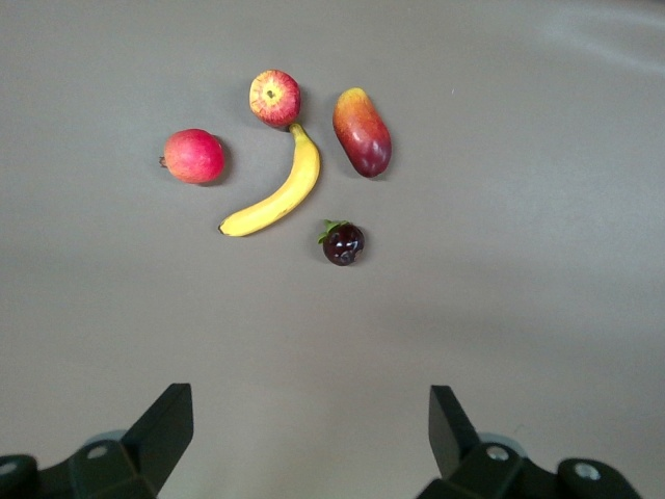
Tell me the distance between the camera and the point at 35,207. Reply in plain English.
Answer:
It's 0.62 meters away.
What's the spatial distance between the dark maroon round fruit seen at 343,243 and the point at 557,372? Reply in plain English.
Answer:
About 0.39 meters.
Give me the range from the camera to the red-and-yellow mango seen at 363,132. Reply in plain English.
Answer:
It's 0.53 meters away.
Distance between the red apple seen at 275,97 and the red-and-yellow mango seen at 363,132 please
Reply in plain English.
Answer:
I'd say 0.12 meters.
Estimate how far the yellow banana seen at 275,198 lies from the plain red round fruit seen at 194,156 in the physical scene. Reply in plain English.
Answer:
The distance is about 0.12 meters.
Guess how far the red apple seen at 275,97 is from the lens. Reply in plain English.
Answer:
That's 0.52 meters.
